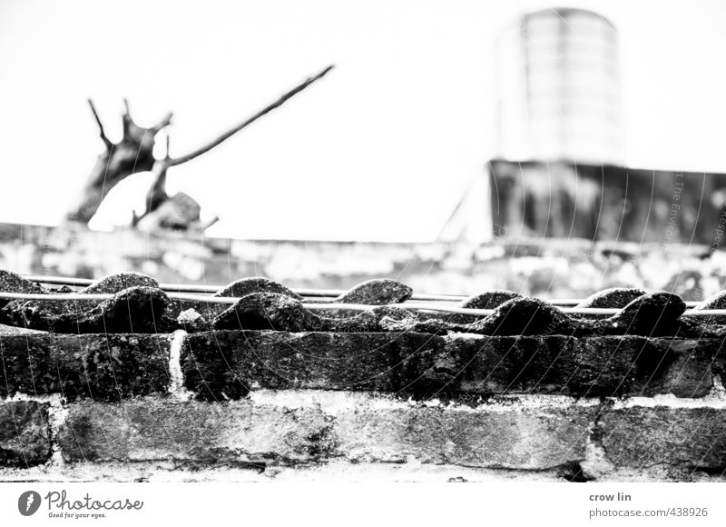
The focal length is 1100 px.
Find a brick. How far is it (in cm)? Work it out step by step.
Pixel: (323, 432)
Edges: (62, 432), (584, 435)
Apparent size = sqrt((584 - 62)^2 + (435 - 432)^2) = 522 px
Physical size: about 22.0 cm
Distance = focal length * physical size / apparent size = 1100 * 22.0 / 522 = 46.4 cm
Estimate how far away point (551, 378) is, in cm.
47.5
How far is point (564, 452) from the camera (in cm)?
47.6
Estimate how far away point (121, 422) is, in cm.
45.9
